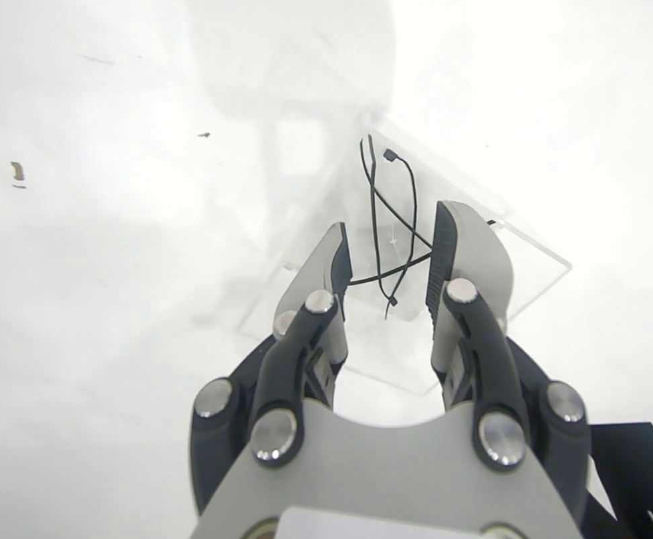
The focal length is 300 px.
The spot at pixel (x=559, y=387) or the spot at pixel (x=410, y=420): which one is nearer the camera?
=> spot at pixel (x=559, y=387)
The spot at pixel (x=562, y=265) or the spot at pixel (x=462, y=306): which one is nearer the camera?
=> spot at pixel (x=462, y=306)
The spot at pixel (x=516, y=509) or the spot at pixel (x=170, y=236): which one is nearer the camera?
=> spot at pixel (x=516, y=509)
What distance is there between the spot at pixel (x=462, y=306) and the spot at pixel (x=170, y=236) (centimeters)? Leave out the unit.
=> 14.0
If I drew a straight line from the spot at pixel (x=410, y=420) to the spot at pixel (x=559, y=387), how long would it be (centimeters)? Leave out the unit.
=> 20.9
